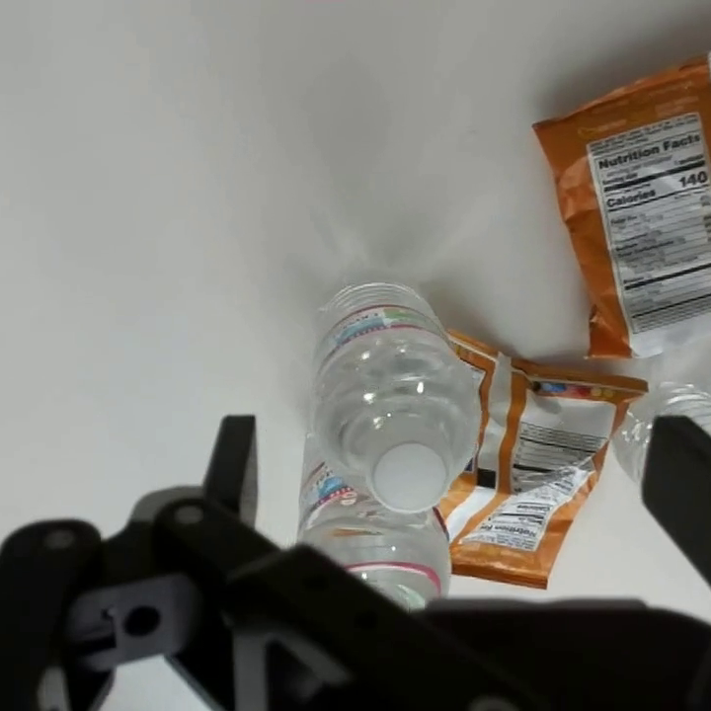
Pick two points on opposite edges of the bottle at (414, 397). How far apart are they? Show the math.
Physical span ≈ 6.0 cm
Opposite edges: (314, 394), (478, 400)
Span in pixels = √((478 - 314)² + (400 - 394)²) = 164 px
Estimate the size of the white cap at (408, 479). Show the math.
Physical span ≈ 2.4 cm
Opposite edges: (390, 508), (430, 448)
Span in pixels = √((430 - 390)² + (508 - 448)²) = 72 px
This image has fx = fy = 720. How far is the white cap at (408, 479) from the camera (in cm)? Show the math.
Distance from the camera = focal length × physical span / span in pixels = 720 × 2.4 / 72 = 24.0 cm
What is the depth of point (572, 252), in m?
0.402
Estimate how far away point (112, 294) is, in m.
0.410
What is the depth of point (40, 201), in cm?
39.4
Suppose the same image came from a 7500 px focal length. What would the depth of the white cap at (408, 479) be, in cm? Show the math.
Distance from the camera = focal length × physical span / span in pixels = 7500 × 2.4 / 72 = 250.0 cm
